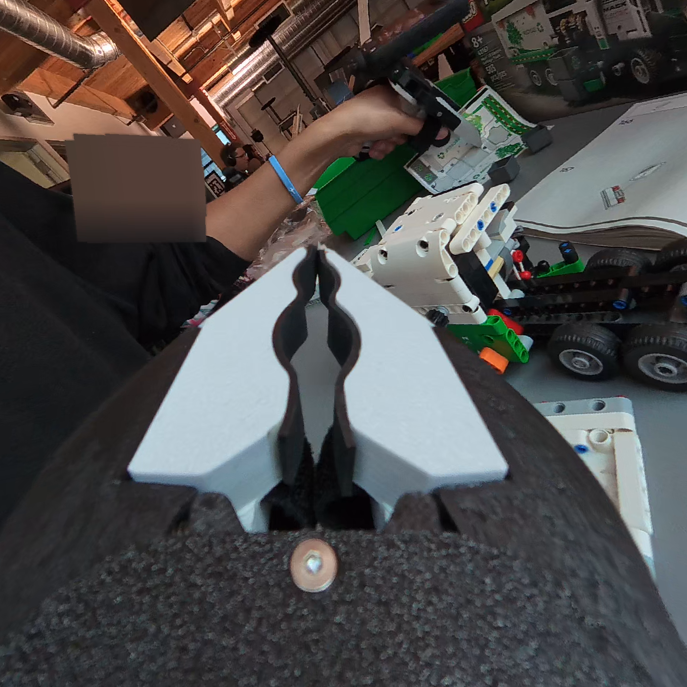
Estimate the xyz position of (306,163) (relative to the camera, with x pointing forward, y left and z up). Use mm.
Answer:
(451, 45, 223)

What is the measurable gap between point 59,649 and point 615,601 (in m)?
0.066

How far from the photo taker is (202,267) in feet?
1.558

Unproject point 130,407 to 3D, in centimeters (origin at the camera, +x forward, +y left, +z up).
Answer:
(7.5, 4.1, -1.1)

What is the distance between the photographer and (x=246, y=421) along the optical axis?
7.4 centimetres

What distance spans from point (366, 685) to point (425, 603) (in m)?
0.010

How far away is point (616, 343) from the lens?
0.607 feet

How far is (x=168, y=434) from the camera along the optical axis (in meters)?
0.071

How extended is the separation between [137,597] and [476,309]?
19.3 centimetres

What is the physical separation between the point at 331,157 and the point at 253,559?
484 millimetres

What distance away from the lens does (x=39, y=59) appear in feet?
9.893

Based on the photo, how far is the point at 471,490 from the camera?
0.220ft

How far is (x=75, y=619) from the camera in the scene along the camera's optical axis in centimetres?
4.8

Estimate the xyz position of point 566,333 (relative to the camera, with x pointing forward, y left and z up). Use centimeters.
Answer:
(19.4, -10.4, 0.8)

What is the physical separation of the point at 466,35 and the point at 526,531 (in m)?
0.610

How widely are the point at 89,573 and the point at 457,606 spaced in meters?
0.045

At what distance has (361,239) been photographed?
61.1cm

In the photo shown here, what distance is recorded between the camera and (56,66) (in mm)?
4152
